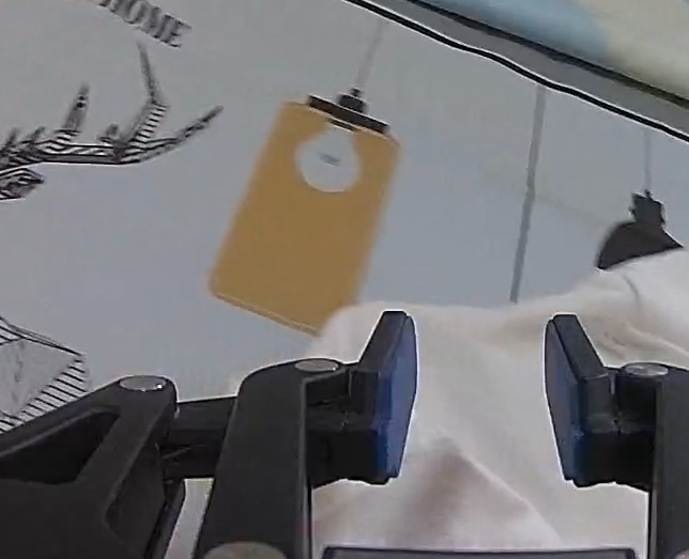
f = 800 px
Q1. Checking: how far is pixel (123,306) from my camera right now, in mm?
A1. Looks like 311 mm.

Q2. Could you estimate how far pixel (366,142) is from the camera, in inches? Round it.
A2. Depth: 15 in.

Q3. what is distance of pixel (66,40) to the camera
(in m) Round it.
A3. About 0.36 m.

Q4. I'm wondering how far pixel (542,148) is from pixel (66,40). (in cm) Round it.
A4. Approximately 25 cm.

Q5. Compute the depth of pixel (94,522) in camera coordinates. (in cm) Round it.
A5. Estimated at 7 cm.

